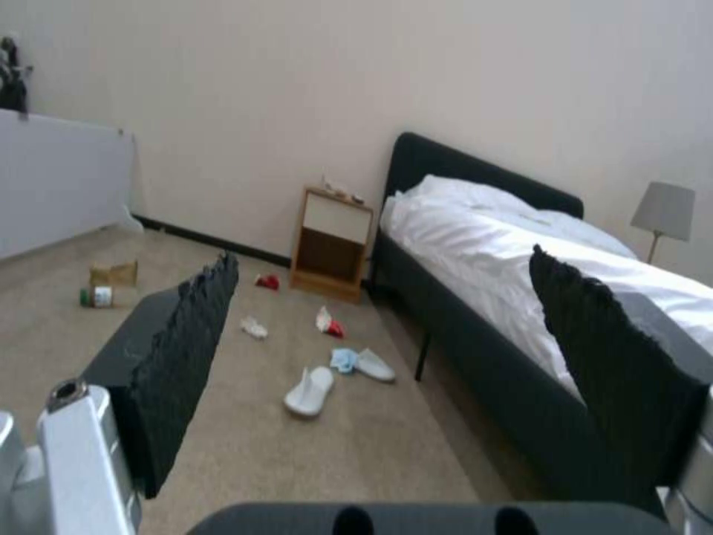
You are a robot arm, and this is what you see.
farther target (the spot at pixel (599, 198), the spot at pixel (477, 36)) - the spot at pixel (599, 198)
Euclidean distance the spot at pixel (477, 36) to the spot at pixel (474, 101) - 30 cm
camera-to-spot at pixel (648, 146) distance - 267 cm
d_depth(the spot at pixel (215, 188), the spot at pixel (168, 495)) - 153 cm
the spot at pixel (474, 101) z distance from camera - 241 cm
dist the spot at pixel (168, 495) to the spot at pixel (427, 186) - 176 cm
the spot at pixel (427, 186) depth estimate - 212 cm
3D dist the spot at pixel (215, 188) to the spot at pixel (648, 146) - 310 cm
